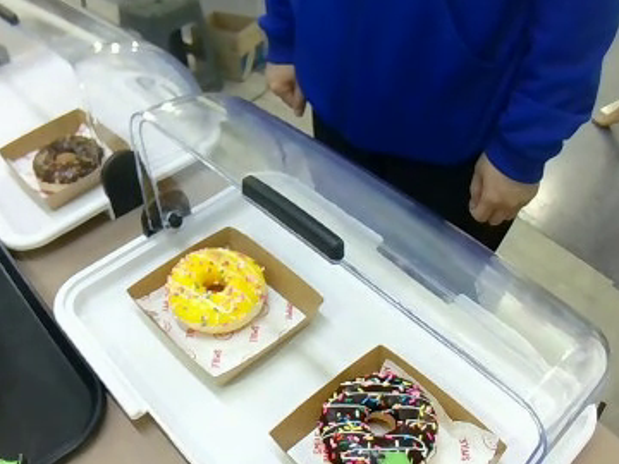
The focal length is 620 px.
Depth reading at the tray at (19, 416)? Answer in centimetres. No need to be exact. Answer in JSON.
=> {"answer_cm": 51}
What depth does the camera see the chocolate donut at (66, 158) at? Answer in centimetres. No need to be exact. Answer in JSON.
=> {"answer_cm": 74}
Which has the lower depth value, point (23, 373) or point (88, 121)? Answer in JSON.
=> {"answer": "point (23, 373)"}
